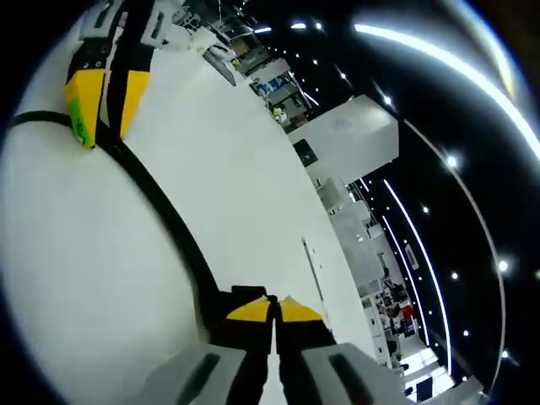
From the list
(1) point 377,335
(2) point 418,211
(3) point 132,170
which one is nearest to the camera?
(3) point 132,170

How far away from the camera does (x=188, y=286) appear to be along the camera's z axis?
0.094 meters

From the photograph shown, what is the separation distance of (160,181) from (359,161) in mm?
3488

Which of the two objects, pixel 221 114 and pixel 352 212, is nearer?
pixel 221 114

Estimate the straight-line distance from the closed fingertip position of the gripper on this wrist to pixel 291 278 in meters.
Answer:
0.094

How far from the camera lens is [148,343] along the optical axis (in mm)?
52

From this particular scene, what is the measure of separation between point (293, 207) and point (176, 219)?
0.304 meters

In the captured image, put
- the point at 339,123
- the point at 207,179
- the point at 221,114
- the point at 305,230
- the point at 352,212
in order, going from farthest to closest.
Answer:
the point at 339,123 > the point at 352,212 > the point at 305,230 > the point at 221,114 > the point at 207,179

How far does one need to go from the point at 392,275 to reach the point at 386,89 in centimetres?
579.5

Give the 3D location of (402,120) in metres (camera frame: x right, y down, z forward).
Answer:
(2.436, -1.779, 2.308)

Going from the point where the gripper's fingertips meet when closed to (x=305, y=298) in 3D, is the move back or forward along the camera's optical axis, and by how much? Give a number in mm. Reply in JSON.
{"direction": "forward", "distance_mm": 97}

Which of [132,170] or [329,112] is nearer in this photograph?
[132,170]

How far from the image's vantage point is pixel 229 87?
475 millimetres

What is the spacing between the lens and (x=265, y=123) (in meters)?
0.678

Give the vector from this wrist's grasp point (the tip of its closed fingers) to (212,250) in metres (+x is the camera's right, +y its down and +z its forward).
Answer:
(-0.057, -0.029, 0.000)

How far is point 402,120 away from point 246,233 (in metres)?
3.701

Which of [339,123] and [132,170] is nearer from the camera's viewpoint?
[132,170]

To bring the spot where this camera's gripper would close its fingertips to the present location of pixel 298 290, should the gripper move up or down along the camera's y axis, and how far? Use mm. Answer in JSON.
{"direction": "down", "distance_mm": 45}

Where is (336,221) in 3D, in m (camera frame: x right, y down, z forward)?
(0.406, 0.041, 1.076)

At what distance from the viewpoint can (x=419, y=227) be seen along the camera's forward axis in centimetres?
371.8

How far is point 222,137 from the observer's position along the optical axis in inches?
9.43

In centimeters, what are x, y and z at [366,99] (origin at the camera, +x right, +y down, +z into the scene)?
(194.7, -237.4, 271.2)

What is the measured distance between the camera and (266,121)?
2.410 ft

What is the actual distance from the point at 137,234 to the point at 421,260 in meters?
6.510

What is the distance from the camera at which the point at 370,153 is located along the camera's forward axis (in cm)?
287.8

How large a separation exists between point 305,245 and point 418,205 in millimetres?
4841

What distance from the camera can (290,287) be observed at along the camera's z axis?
0.206 meters
